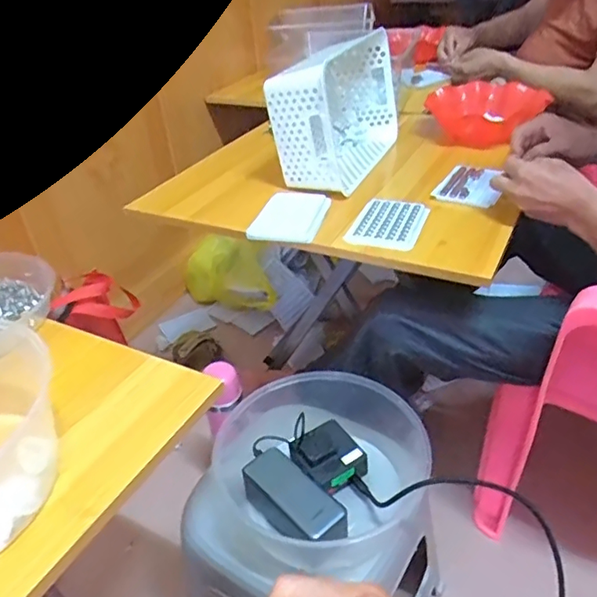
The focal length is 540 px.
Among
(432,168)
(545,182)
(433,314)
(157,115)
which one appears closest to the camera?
(545,182)

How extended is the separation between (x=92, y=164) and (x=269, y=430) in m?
0.793

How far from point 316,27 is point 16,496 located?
158.7 cm

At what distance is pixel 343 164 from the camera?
3.184ft

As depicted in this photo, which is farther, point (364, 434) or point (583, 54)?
point (583, 54)

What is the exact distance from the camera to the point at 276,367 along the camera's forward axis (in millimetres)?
1195

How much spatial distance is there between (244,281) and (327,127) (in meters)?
0.720

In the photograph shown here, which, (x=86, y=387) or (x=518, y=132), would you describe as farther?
(x=518, y=132)

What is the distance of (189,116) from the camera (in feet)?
4.677

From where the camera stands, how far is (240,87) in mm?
1528

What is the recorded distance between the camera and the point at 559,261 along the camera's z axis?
849mm

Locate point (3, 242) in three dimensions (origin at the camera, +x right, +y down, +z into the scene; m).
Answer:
(-0.587, -0.111, 1.079)

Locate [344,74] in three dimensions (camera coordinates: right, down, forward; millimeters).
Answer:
(88, -429, 1038)

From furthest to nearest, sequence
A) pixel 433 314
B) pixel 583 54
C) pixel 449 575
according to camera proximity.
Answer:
pixel 583 54 > pixel 449 575 > pixel 433 314

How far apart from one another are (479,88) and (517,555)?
0.872m

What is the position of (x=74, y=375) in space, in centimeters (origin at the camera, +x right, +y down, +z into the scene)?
(-24.3, 8.4, 58.7)

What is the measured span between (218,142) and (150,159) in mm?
235

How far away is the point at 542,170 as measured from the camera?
0.686m

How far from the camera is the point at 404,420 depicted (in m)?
0.659

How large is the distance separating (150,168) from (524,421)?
1.090 m

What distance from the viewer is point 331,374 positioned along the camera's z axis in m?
0.699

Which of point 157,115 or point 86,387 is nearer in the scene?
point 86,387

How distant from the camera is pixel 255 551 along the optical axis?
61.0 centimetres
